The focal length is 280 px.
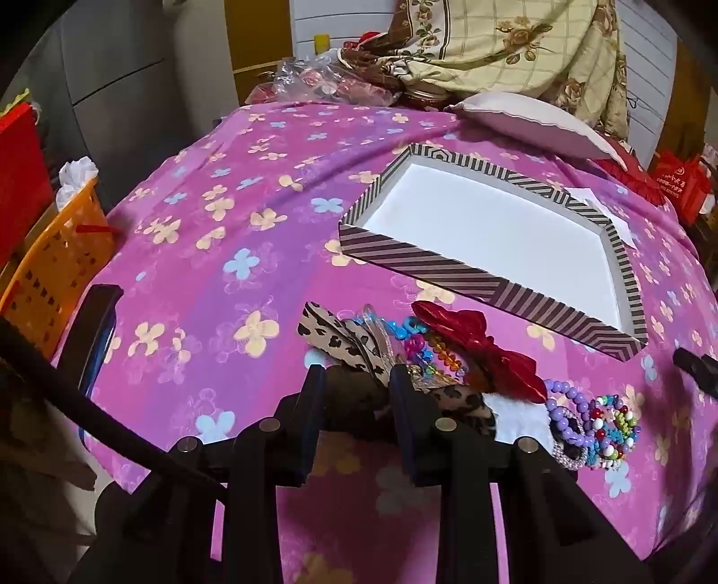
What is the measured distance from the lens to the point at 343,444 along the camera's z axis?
16.4 cm

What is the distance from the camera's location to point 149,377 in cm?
18.5

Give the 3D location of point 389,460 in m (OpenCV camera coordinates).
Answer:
(0.019, 0.102, 0.157)

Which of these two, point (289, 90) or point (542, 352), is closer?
point (542, 352)

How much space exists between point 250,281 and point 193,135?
1.62m

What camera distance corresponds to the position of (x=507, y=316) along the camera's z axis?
0.22 meters

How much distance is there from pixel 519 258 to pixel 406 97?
75.6 centimetres

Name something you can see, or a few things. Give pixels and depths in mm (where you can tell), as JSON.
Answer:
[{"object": "bedspread", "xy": [216, 234], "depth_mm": 276}, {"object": "dark scrunchie", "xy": [355, 407], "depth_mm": 151}, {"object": "striped box", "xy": [422, 258], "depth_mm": 221}, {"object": "red bow", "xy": [483, 346]}]

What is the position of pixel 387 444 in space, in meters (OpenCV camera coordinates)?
(0.019, 0.094, 0.163)

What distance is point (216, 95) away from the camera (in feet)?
3.37

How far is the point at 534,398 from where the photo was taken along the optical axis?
130 mm

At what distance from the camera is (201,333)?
213 mm

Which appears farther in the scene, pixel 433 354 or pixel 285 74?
pixel 285 74

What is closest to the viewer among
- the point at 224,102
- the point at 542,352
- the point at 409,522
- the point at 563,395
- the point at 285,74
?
the point at 409,522

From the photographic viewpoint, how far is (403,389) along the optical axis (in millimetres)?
100

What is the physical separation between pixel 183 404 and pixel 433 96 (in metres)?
0.95

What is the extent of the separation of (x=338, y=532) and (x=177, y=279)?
0.27m

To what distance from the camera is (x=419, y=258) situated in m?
0.22
